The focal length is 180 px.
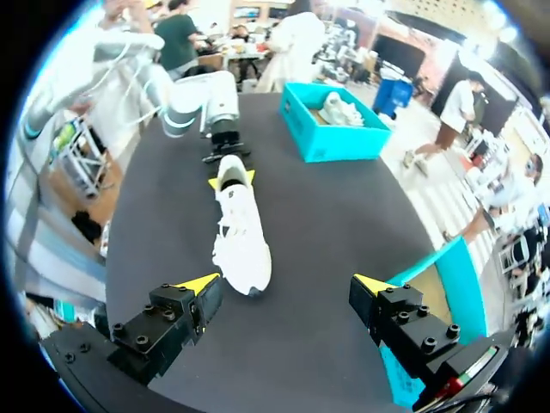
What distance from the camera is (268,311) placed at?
0.322m

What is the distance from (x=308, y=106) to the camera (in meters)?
0.737

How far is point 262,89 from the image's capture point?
1173mm

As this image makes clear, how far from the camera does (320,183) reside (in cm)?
51.2

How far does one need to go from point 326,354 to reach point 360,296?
0.314 m

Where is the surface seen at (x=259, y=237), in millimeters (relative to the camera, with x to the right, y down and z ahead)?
(-51, 46, 322)

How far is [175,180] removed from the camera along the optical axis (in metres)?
0.459

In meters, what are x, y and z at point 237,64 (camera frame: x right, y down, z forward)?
(-0.799, -2.376, 2.119)

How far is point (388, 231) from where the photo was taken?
456 mm

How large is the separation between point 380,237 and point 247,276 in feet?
1.167

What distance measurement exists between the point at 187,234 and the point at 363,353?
492mm

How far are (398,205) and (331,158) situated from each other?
0.271m

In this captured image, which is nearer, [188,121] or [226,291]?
[226,291]

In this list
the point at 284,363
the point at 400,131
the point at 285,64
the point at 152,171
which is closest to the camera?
the point at 284,363

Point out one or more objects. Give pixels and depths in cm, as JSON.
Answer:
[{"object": "shoe", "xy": [239, 233], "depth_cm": 31.1}]

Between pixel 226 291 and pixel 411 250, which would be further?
pixel 411 250

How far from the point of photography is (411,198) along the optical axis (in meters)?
1.694

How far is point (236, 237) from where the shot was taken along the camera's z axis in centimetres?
30.8
